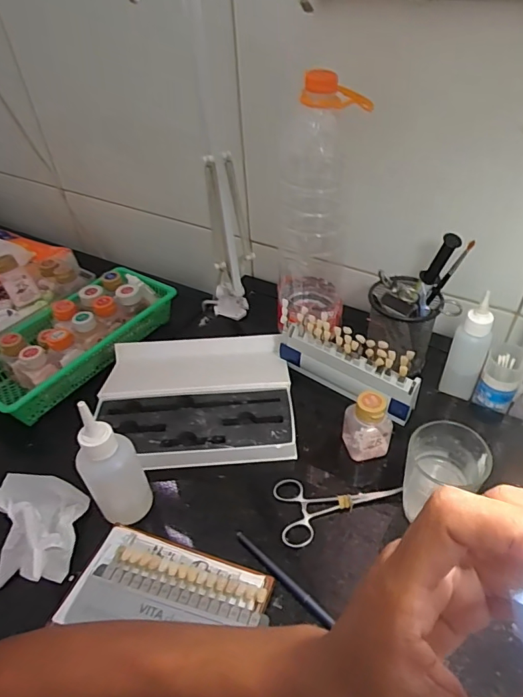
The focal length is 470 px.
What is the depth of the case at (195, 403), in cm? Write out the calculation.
Endpoints: (94, 410), (291, 396)
True size ≈ 22.5 cm
Apparent size = √((291 - 94)² + (410 - 396)²) = 197 px
Depth = focal length × true size / apparent size = 470 × 22.5 / 197 = 53.7 cm
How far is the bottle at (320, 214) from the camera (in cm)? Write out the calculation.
Endpoints: (318, 69), (279, 327)
True size ≈ 31.7 cm
Apparent size = √((318 - 279)² + (327 - 69)²) = 261 px
Depth = focal length × true size / apparent size = 470 × 31.7 / 261 = 57.1 cm
